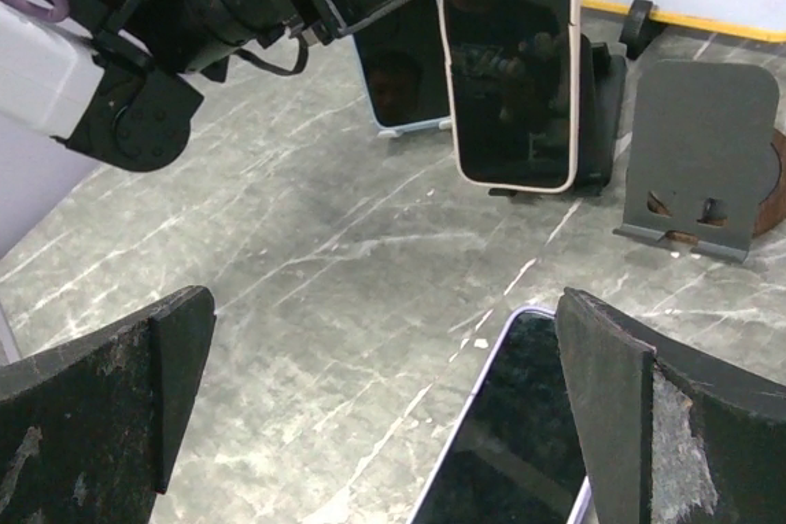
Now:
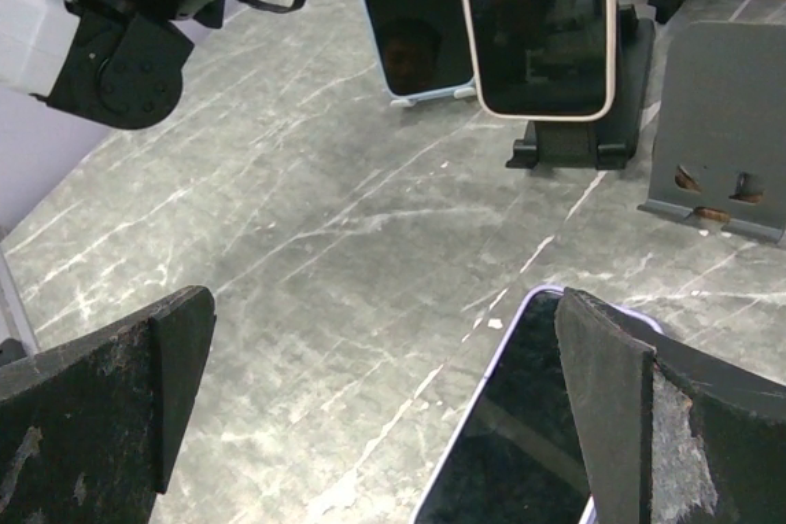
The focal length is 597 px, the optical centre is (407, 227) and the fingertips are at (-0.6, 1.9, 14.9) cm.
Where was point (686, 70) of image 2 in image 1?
[654, 104]
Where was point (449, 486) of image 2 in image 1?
[439, 499]
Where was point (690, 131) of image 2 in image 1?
[660, 159]
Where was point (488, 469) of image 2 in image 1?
[476, 482]
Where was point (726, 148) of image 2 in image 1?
[693, 176]
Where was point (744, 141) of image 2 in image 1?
[709, 169]
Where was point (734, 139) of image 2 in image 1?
[700, 167]
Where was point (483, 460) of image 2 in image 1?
[471, 474]
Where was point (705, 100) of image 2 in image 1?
[673, 132]
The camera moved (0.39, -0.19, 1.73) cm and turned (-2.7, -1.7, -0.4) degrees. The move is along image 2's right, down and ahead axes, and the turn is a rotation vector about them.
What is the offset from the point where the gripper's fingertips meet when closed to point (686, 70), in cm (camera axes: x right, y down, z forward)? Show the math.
In image 1: (654, 104)
Lens distortion: small
With the camera's turn undone = (654, 104) rotated by (2.7, 1.7, 0.4) degrees = (679, 74)
Parallax in x = 679 - 686 = -7 px, too small to triangulate
Depth ≈ 29.3 cm
Right of the camera = (x - centre x) × depth / focal length = (686 - 407) × 29.3 / 597 = 13.7 cm
Down from the camera = (y - centre y) × depth / focal length = (70 - 227) × 29.3 / 597 = -7.7 cm
From the fingertips = (right, down, depth) - fingertips = (13.7, -7.7, 29.3) - (-0.6, 1.9, 14.9) = (14.3, -9.6, 14.4) cm
Is that point where the fingertips would close? no
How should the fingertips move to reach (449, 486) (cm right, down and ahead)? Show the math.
In image 1: (439, 499)
Lens distortion: small, but the point shifts too little to triangulate reliably
Depth ≈ 29.1 cm
Right of the camera = (x - centre x) × depth / focal length = (449 - 407) × 29.1 / 597 = 2.0 cm
Down from the camera = (y - centre y) × depth / focal length = (486 - 227) × 29.1 / 597 = 12.6 cm
From the fingertips = (right, down, depth) - fingertips = (2.0, 12.6, 29.1) - (-0.6, 1.9, 14.9) = (2.6, 10.7, 14.2) cm
Is that point where the fingertips would close? no
